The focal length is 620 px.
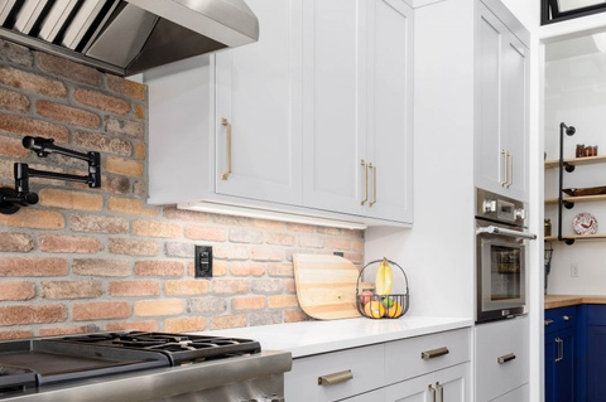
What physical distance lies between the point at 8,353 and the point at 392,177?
1717 millimetres

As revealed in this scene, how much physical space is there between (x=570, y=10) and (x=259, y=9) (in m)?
2.22

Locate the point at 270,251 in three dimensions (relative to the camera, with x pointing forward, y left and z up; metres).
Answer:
(2.66, 0.12, -0.22)

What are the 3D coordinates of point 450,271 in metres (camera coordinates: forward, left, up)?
(2.87, -0.70, -0.34)

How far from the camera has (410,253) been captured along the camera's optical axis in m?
3.04

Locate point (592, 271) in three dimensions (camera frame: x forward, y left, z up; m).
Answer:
(4.89, -2.44, -0.59)

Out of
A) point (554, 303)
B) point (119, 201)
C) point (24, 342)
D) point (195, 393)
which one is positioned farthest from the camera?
point (554, 303)

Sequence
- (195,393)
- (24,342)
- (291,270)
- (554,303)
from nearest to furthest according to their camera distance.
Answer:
(195,393)
(24,342)
(291,270)
(554,303)

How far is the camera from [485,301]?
113 inches

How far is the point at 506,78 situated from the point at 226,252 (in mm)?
1836

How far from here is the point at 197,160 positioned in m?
2.02

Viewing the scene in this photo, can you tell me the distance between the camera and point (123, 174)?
2.15 meters

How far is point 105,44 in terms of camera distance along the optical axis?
80.1 inches

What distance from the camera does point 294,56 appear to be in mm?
2345

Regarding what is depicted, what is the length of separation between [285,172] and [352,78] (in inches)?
23.9

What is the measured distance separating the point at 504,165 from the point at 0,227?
7.69ft

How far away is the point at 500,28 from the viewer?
3.28m

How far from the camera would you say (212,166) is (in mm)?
1992

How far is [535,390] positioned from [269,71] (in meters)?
2.39

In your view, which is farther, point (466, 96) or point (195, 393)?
point (466, 96)

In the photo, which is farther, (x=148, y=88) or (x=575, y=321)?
(x=575, y=321)

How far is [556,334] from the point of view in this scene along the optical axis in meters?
3.88

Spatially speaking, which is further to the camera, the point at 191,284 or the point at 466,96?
the point at 466,96
